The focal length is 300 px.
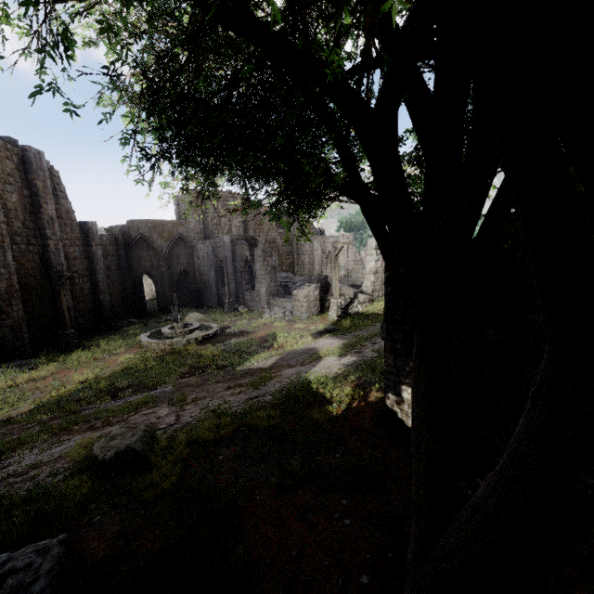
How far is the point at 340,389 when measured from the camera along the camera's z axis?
963cm

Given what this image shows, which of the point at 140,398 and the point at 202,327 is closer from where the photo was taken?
the point at 140,398

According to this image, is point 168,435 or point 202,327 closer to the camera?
point 168,435

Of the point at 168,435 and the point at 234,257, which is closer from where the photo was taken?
the point at 168,435

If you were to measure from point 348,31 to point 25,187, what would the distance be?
23.7 meters

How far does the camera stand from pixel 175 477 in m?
6.18

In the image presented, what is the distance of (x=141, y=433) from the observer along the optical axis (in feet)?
24.7

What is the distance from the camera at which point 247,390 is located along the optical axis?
9930 millimetres

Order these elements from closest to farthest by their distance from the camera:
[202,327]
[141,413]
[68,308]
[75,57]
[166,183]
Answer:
[75,57], [166,183], [141,413], [202,327], [68,308]

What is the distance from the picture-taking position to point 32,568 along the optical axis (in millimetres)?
3859

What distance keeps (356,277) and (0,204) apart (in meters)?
29.4

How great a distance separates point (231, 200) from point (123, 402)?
30.6m

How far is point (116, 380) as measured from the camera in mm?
11773

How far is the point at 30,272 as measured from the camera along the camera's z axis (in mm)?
17750

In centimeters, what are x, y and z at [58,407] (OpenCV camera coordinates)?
(-789, 368, 984)

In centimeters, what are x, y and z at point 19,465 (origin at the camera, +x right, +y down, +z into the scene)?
(-660, 400, 705)

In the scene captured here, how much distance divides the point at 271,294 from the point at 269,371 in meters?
12.0

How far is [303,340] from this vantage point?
46.8ft

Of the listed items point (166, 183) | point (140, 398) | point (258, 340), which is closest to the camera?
point (166, 183)

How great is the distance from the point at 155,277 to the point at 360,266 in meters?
22.4

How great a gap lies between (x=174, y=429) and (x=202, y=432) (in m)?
0.98

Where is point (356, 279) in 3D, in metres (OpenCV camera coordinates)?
(6.93, -1.99, 34.38)

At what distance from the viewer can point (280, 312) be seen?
2066 centimetres
